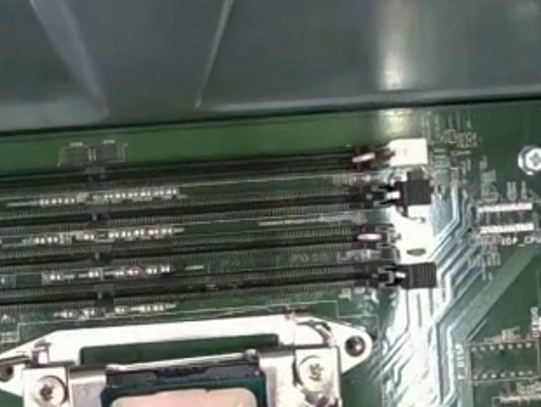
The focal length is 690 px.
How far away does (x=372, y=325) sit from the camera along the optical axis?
19.4 centimetres

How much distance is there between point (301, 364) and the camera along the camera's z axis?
0.18 m

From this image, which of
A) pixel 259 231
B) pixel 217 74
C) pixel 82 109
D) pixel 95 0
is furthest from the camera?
pixel 259 231

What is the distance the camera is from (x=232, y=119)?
0.18 metres

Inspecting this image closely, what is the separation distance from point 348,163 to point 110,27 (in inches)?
3.85

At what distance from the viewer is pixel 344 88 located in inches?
6.63

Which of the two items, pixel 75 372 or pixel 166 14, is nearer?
pixel 166 14

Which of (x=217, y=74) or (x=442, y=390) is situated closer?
(x=217, y=74)

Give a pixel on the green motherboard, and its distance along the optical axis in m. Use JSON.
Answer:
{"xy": [519, 331], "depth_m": 0.201}

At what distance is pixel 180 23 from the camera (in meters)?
0.10

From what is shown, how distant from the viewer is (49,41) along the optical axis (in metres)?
0.11

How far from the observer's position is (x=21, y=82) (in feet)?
0.45

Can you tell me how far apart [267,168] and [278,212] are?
1.2 cm

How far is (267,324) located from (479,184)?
0.07 m

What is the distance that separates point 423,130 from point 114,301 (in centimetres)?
9.6

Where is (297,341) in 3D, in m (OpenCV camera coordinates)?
(0.007, 0.037, 0.188)

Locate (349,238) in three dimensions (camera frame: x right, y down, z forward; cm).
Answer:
(2.1, 0.9, 19.0)

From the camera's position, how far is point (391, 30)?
122mm
